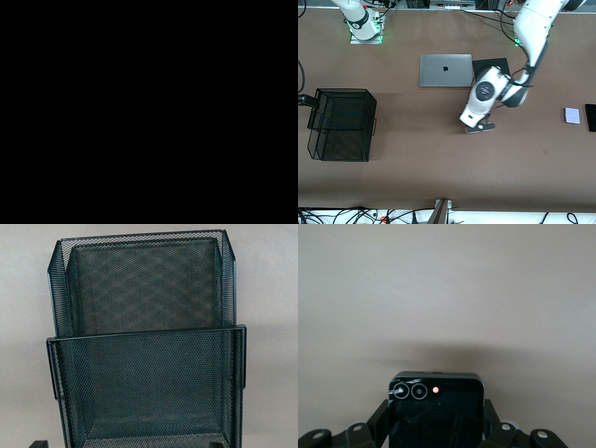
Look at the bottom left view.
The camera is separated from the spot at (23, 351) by 50 cm.
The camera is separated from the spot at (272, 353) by 50 cm.
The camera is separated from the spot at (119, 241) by 46 cm.
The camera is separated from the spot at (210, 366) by 50 cm.
